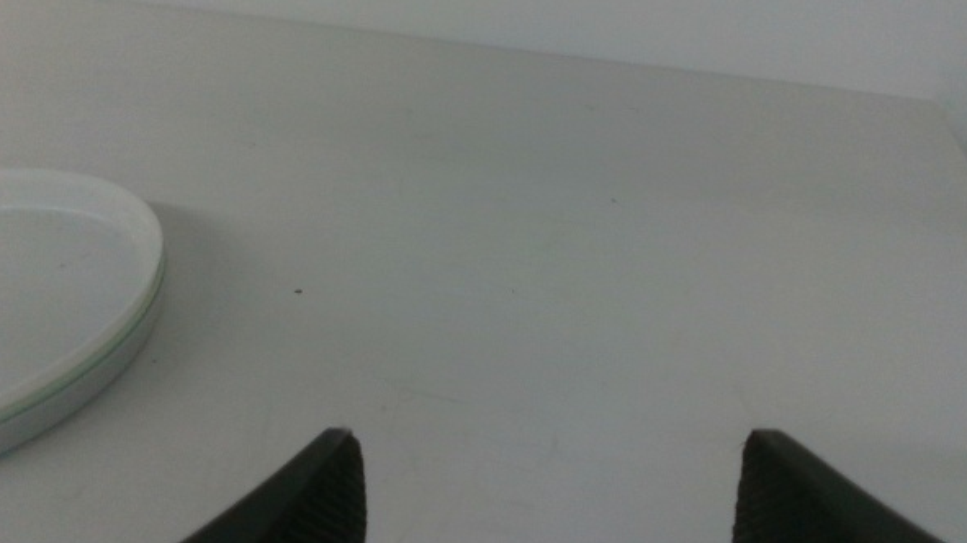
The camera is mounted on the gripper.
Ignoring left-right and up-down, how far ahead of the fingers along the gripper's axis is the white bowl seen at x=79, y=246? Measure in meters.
0.241 m
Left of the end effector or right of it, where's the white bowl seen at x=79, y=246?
Left
